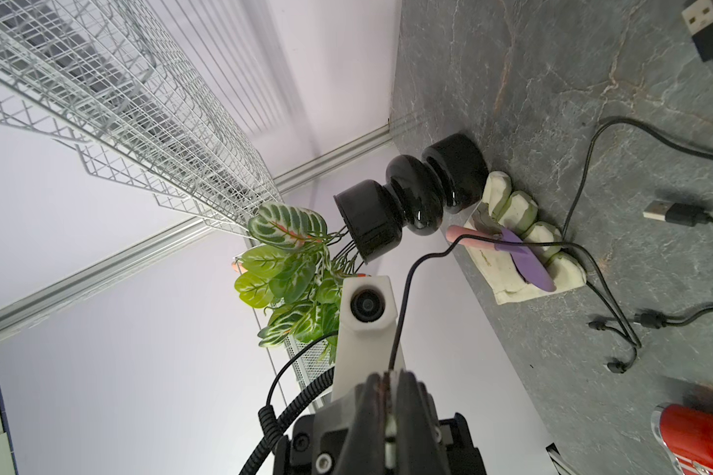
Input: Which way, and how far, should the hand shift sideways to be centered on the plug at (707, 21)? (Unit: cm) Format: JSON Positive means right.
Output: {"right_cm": 15}
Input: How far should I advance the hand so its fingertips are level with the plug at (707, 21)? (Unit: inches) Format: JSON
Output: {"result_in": 4}
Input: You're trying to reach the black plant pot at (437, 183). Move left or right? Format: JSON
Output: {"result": "right"}
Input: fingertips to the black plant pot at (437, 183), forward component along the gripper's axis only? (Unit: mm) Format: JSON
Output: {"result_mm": 310}
